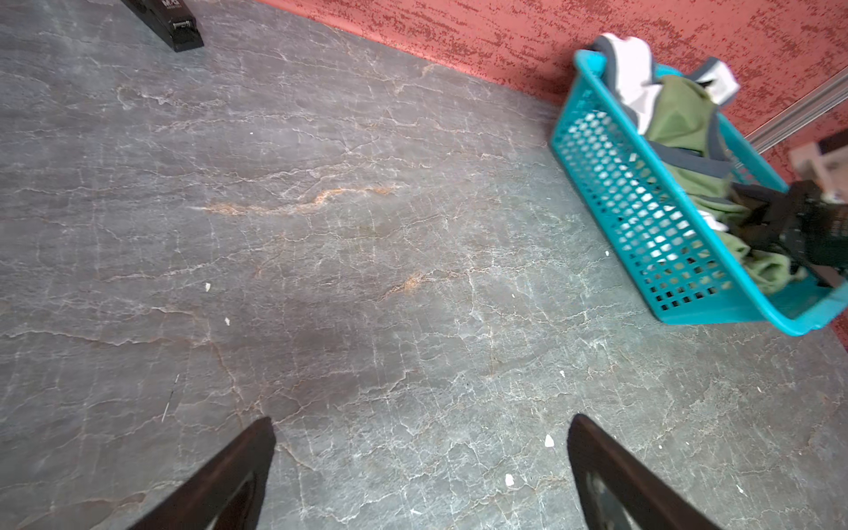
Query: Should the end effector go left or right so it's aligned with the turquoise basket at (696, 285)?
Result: right
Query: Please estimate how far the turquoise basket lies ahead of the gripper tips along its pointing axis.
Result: 20.2 cm
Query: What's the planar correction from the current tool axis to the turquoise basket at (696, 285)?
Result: right 29.1 cm, down 7.1 cm
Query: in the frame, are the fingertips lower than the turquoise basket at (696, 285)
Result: yes
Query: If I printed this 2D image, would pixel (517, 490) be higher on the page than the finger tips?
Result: no
